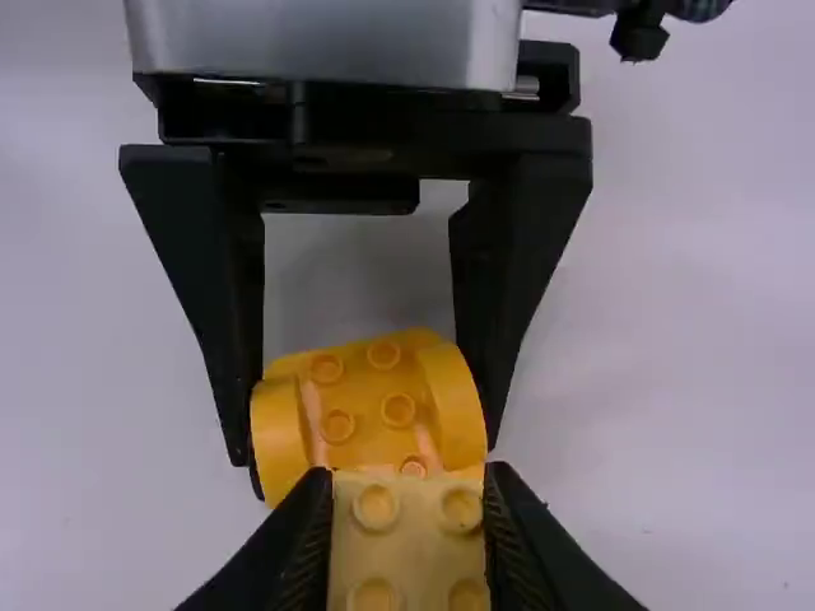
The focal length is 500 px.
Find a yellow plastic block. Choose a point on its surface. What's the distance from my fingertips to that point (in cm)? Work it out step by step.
Where the fingertips would meet: pixel (412, 494), depth ≈ 9.5 cm
Yellow plastic block: pixel (386, 404), depth ≈ 12.4 cm
Ahead = object depth - fingertip depth = 12.4 - 9.5 = 2.9 cm
Right of the fingertips ≈ -0.6 cm
Down from the fingertips ≈ -1.2 cm
Straight-line distance = √(ahead² + right² + down²) = √(2.9² + (-0.6)² + (-1.2)²) = 3.2 cm
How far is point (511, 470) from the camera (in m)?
0.09
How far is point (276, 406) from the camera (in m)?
0.12
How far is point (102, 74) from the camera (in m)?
0.24
